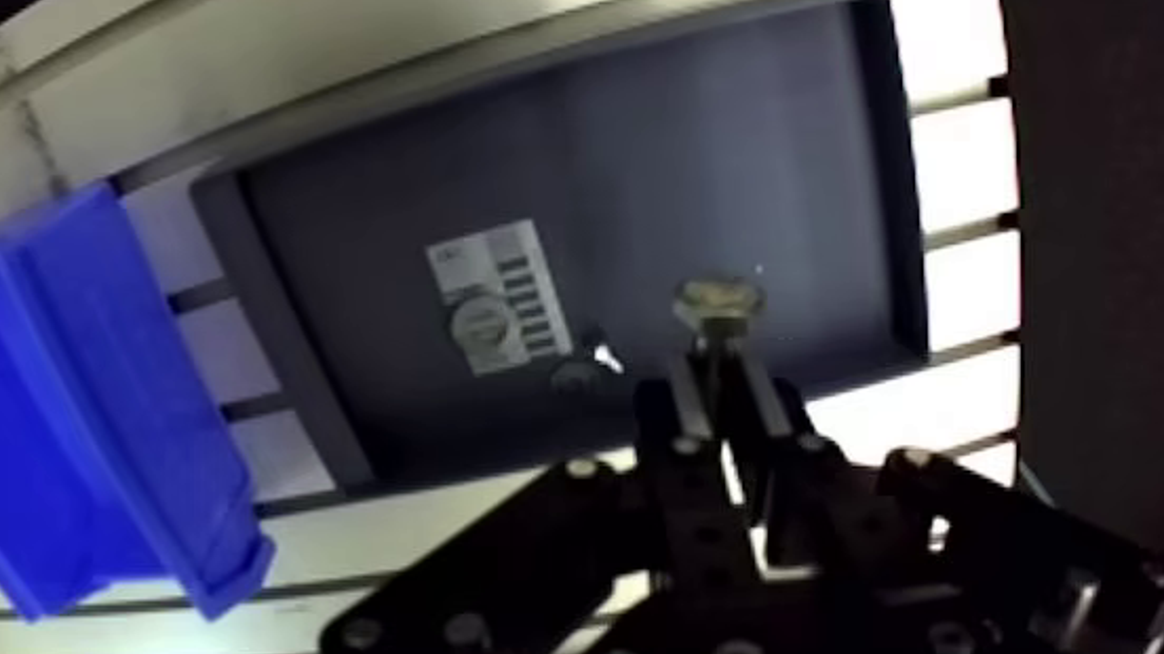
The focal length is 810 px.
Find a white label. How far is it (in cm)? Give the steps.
Pixel: (502, 281)
Edges: (449, 315), (554, 283)
Apparent size = sqrt((554 - 449)^2 + (315 - 283)^2) = 110 px
Physical size ≈ 3.6 cm
Distance = focal length * physical size / apparent size = 810 * 3.6 / 110 = 26.5 cm
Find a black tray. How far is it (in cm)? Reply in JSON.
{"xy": [774, 180], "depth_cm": 24.5}
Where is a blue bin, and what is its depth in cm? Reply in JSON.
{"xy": [41, 433], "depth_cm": 29.5}
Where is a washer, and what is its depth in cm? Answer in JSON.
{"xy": [481, 332], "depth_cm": 27.0}
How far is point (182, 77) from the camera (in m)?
0.235
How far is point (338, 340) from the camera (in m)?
0.273
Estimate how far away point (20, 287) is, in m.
0.192
